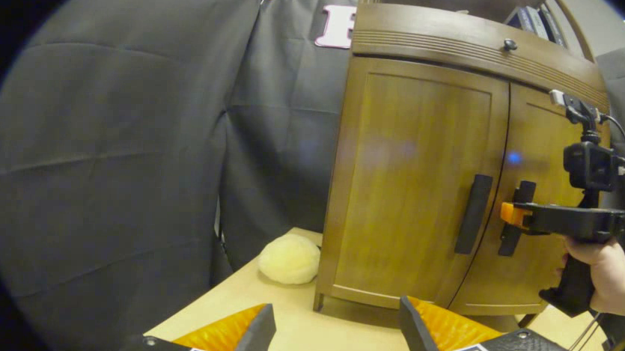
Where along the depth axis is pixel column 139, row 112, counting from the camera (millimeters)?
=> Depth: 616 mm.
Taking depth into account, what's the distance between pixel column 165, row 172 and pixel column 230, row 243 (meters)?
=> 0.48 m or so.
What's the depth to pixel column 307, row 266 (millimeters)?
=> I'd estimate 620 mm.
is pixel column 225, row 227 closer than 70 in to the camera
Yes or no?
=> Yes.
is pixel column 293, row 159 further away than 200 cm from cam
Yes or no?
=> No.
